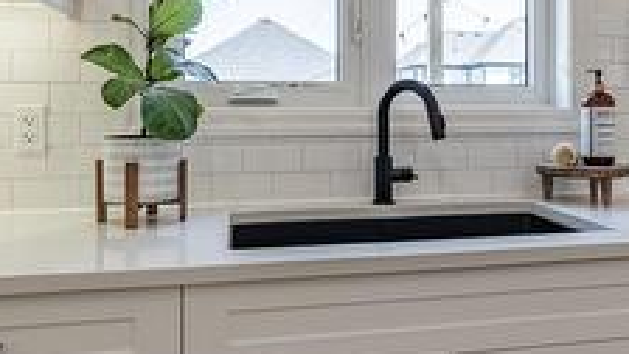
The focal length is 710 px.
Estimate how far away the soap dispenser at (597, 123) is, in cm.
192.1
